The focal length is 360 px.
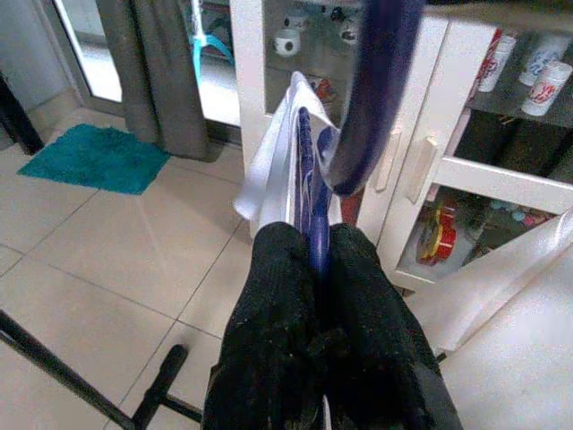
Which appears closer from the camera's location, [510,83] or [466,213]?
[510,83]

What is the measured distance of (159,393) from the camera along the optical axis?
0.787 meters

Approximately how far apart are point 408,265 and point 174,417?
62.8 cm

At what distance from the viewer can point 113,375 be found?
83.1cm

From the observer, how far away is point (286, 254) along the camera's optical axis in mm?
74

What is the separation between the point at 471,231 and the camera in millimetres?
798

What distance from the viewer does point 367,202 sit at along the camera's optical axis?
0.756 metres

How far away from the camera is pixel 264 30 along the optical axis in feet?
2.100

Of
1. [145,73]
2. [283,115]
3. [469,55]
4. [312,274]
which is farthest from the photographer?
[145,73]

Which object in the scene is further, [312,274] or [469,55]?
[469,55]

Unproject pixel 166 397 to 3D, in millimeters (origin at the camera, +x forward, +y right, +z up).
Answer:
(791, -263, -410)

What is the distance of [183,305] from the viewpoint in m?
0.944

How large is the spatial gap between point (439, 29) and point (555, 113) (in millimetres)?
264

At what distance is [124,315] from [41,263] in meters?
0.327

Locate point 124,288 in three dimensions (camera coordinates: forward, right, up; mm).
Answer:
(979, -438, -209)

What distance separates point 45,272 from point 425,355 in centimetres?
119.4

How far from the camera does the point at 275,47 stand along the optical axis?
26.58 inches

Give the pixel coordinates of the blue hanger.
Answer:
[309, 193]
